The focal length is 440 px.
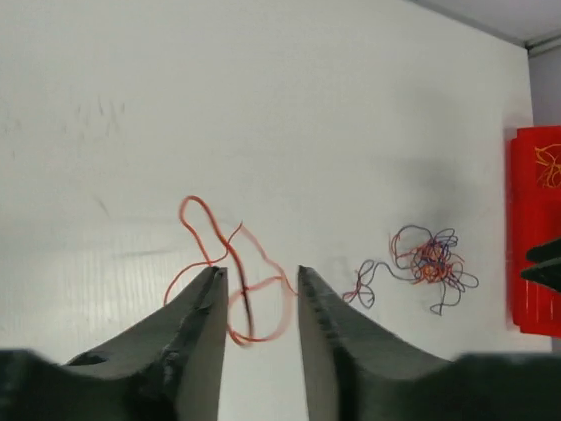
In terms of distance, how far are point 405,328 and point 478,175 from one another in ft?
0.995

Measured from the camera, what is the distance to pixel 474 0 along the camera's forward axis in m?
0.742

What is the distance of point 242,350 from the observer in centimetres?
45.3

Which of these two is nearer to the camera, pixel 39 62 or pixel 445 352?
pixel 39 62

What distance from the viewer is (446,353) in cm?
65.1

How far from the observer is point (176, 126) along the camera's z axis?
1.417 ft

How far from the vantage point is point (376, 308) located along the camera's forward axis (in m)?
0.573

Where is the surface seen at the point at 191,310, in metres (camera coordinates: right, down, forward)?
(-0.021, 0.023, 0.099)

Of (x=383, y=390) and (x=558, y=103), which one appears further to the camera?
(x=558, y=103)

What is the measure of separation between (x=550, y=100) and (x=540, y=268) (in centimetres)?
53.9

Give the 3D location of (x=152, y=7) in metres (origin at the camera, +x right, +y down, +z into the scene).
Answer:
(-0.127, -0.200, 0.428)

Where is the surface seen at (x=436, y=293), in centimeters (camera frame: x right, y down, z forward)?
(23.2, 12.4, 64.9)

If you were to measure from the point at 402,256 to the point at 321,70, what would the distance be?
275mm

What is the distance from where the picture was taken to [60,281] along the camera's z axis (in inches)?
14.13

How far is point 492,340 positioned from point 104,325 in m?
0.631

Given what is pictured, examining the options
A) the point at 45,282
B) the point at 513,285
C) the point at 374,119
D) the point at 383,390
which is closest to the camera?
the point at 383,390

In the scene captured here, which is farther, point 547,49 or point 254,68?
point 547,49

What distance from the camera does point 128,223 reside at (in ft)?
1.299

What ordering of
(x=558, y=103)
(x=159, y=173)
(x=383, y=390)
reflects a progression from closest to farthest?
(x=383, y=390) < (x=159, y=173) < (x=558, y=103)

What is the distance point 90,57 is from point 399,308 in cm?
48.2

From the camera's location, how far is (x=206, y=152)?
448 mm

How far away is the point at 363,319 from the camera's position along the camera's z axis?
9.6 centimetres

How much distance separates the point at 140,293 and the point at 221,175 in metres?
0.145
